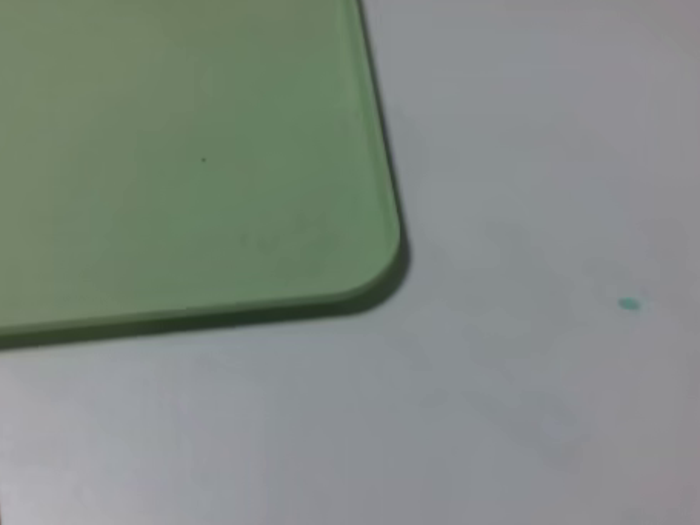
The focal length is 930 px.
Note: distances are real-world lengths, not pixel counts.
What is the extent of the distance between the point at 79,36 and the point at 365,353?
9.24 inches

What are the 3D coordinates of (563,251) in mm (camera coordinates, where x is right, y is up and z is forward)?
(96, 5, 424)

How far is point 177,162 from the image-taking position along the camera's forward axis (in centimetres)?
44.8

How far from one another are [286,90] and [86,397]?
0.182 m

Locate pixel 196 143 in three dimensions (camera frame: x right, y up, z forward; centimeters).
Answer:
(-7.5, 5.8, 45.3)

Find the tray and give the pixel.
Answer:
(105, 97)

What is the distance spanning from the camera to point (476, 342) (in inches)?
15.79

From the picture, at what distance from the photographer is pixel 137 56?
1.581ft

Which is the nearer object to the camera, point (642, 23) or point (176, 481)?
point (176, 481)

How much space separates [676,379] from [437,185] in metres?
0.135

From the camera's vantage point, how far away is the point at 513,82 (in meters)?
0.475

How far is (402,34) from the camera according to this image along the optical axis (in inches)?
19.38

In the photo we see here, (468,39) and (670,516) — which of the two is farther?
(468,39)

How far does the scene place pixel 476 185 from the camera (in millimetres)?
443

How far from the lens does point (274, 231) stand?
427 millimetres

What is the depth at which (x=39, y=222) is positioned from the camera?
0.429m

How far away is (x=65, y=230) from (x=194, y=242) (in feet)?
0.197
